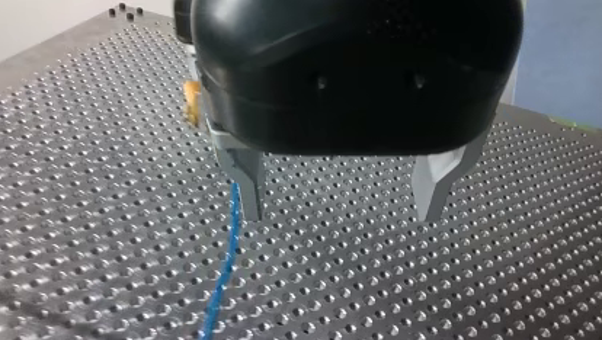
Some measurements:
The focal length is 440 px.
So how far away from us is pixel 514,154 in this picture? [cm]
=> about 54.4 centimetres
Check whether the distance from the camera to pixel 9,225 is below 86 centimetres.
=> yes
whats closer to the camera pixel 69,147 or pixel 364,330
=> pixel 364,330
